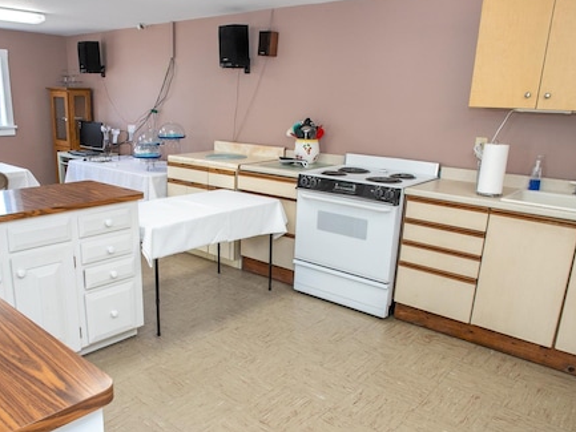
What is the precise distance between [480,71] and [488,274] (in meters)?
1.24

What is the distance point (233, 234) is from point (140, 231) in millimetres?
761

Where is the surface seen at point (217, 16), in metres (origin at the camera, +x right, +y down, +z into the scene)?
(-0.71, -1.96, 4.77)

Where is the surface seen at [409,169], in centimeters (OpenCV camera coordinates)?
(92, -35, 378)

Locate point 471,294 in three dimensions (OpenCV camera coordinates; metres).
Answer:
(1.13, 0.49, 3.05)

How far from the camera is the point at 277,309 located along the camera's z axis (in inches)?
136

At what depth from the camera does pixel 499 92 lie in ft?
9.92

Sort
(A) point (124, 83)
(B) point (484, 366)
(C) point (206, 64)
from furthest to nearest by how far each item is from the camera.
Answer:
(A) point (124, 83), (C) point (206, 64), (B) point (484, 366)

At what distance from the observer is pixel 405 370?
2.74 metres

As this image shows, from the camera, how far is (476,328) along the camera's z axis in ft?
10.1

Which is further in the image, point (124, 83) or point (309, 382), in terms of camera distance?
point (124, 83)

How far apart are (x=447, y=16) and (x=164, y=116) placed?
127 inches

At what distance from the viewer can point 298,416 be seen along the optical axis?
88.9 inches

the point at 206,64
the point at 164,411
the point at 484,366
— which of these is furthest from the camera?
the point at 206,64

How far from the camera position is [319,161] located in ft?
13.9

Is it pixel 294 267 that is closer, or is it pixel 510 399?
pixel 510 399

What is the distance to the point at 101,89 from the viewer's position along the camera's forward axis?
6226 millimetres

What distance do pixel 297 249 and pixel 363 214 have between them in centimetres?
66

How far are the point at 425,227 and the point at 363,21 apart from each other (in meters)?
1.76

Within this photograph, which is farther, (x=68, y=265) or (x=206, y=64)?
(x=206, y=64)

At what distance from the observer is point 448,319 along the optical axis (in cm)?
319

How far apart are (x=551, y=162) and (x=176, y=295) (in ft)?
8.96

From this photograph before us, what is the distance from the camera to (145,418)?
216cm
